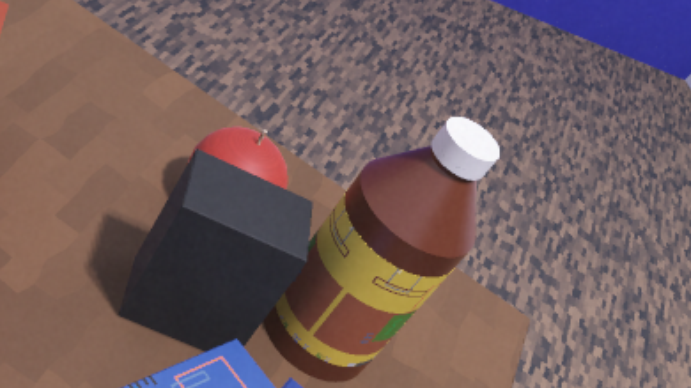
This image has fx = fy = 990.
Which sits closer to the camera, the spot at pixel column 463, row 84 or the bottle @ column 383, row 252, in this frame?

the bottle @ column 383, row 252

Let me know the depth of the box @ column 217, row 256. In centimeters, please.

47.1 cm

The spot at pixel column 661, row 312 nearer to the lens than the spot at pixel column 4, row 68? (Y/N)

N

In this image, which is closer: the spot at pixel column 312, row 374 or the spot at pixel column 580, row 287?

the spot at pixel column 312, row 374

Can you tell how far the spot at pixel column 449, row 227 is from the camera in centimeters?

48.6 cm

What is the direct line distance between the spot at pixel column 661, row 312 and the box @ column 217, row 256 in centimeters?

218.5 cm

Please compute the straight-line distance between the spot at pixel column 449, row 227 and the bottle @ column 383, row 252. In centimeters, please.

3.3 cm

